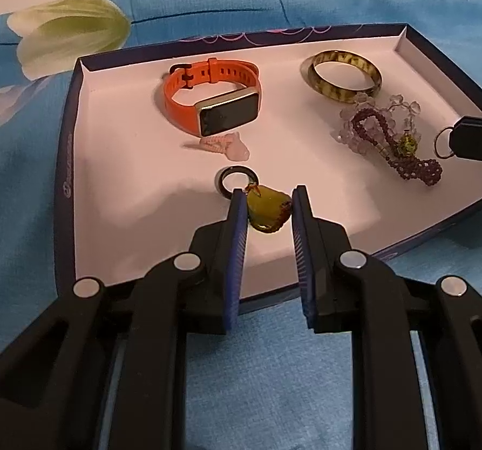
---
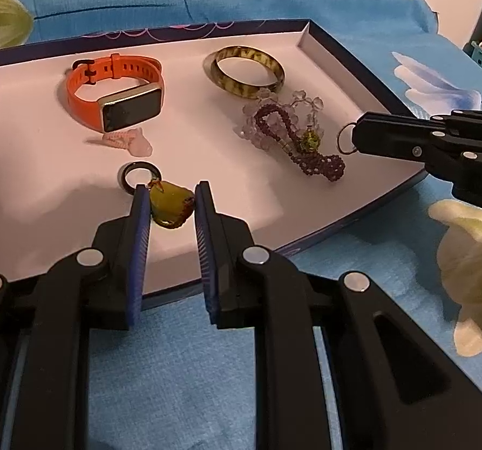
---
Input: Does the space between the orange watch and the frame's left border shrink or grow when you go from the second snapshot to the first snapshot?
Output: Grow
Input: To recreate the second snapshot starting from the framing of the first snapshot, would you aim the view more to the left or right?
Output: Right
